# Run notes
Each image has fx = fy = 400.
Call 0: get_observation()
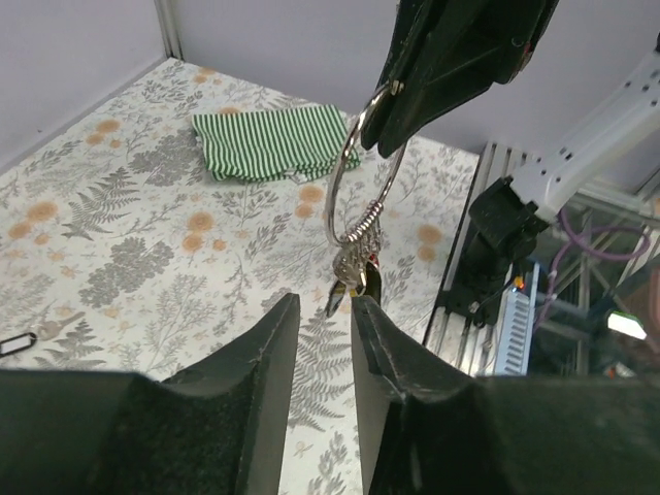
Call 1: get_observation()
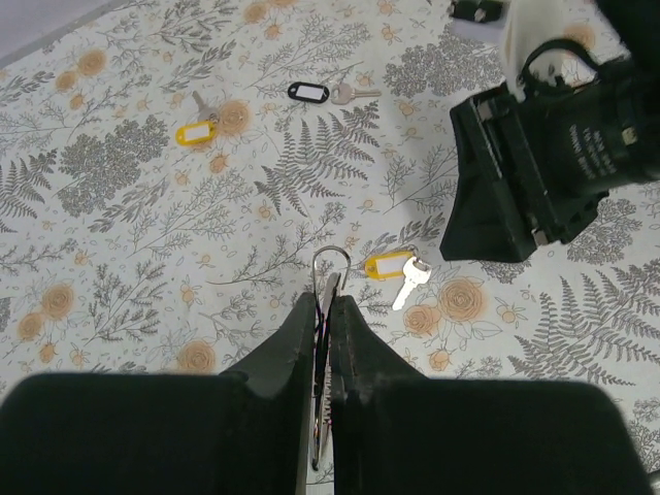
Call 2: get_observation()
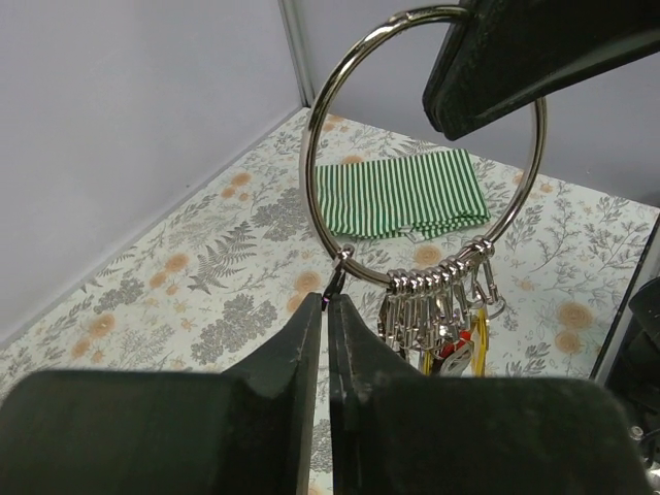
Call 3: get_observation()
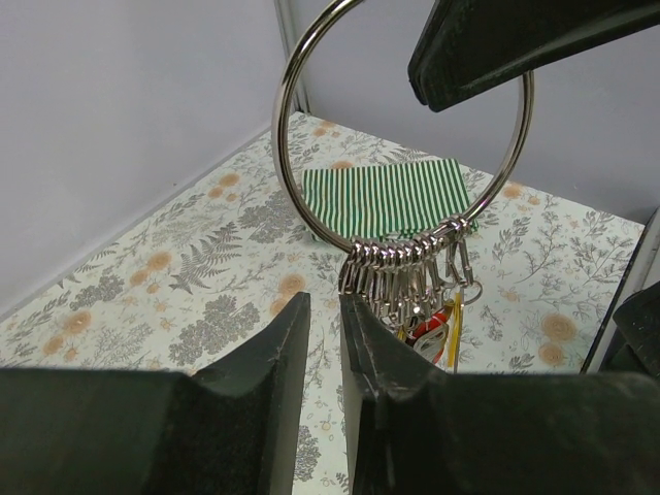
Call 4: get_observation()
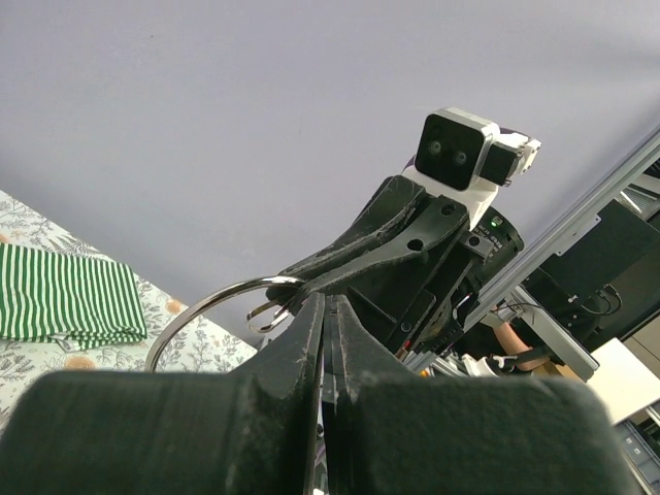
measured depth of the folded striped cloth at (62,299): 607 millimeters.
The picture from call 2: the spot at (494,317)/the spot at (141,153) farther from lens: The spot at (141,153).
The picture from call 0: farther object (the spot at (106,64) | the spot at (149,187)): The spot at (106,64).
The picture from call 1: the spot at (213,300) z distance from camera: 407 millimeters.
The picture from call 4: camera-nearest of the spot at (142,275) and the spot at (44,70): The spot at (44,70).
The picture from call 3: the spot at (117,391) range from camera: 33 millimeters.
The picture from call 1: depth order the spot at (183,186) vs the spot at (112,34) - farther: The spot at (112,34).
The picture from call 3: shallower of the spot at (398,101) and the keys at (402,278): The keys at (402,278).
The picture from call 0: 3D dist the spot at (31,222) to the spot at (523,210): 680 millimeters.
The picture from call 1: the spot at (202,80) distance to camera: 470 millimeters.
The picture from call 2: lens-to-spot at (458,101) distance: 114 millimeters.
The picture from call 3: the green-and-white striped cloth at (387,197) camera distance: 673 millimeters.
